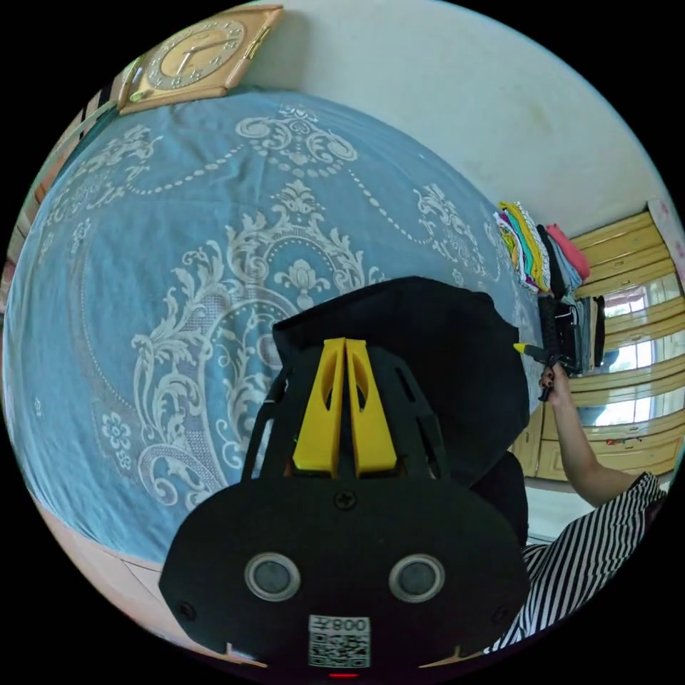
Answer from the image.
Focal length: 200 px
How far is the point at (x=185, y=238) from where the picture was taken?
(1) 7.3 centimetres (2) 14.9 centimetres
(2)
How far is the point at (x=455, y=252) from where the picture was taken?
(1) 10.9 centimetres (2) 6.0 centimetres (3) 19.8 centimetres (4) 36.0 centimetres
(4)
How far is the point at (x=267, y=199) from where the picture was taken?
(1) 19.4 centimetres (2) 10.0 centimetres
(1)
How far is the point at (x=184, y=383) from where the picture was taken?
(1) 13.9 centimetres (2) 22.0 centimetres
(1)
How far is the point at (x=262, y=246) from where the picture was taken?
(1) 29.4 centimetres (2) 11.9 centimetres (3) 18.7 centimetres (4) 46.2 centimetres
(3)
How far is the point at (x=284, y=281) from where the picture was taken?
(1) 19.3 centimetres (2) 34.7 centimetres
(1)
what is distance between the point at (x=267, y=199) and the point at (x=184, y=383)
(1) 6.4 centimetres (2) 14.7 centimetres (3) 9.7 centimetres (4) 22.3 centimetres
(4)
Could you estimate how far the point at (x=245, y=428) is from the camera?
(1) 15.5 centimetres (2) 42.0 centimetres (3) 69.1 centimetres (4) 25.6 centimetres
(1)
